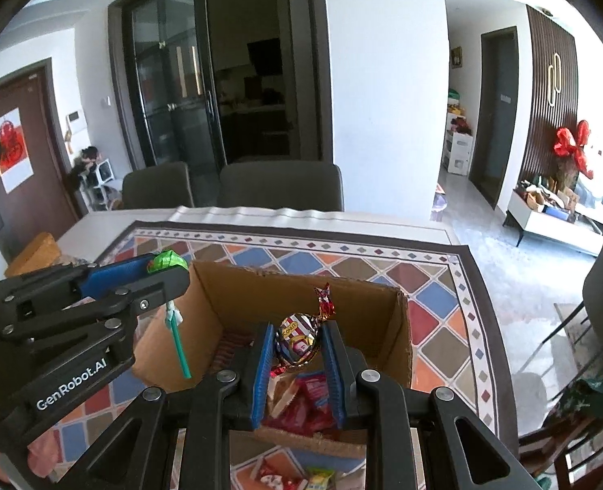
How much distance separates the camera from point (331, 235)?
55.9 centimetres

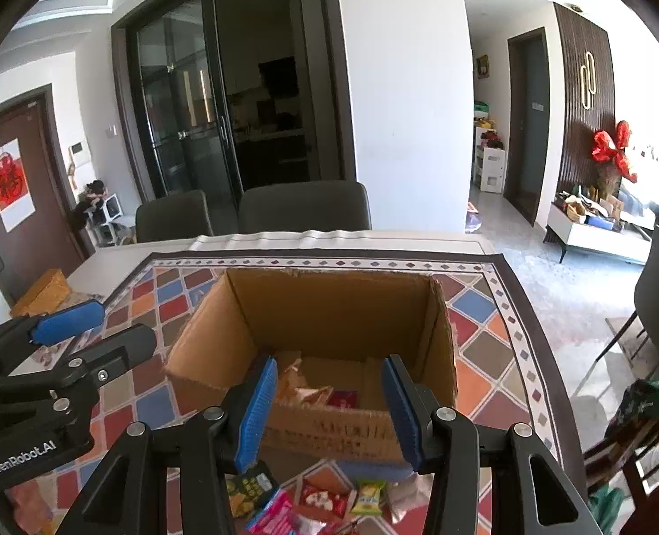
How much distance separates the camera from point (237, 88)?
284.1 centimetres

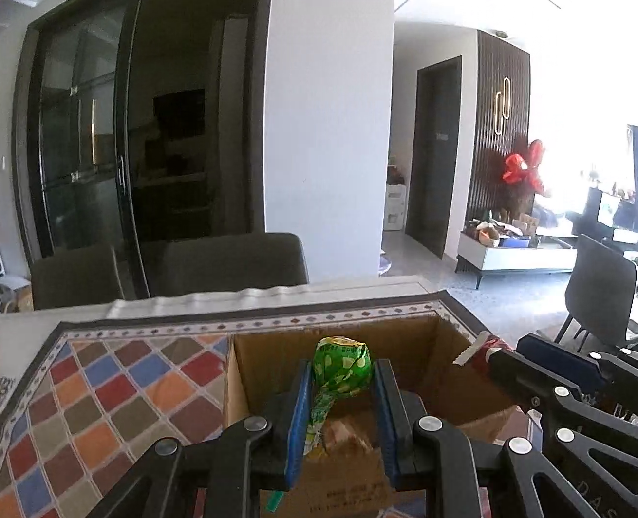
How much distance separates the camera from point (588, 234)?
247.5 centimetres

